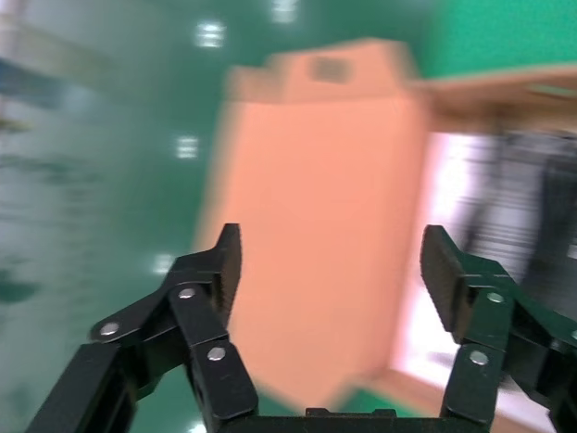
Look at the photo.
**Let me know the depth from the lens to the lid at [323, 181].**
About 0.444 metres

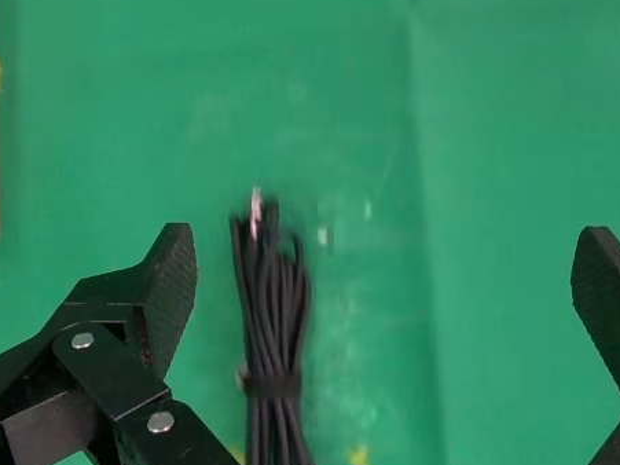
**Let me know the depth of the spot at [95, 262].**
About 0.329 metres

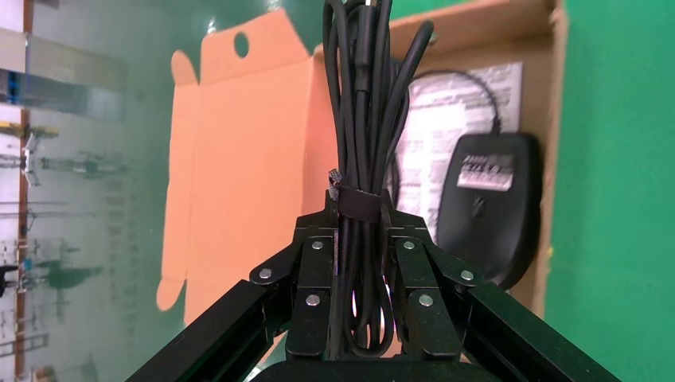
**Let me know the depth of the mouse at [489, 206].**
About 0.225 metres

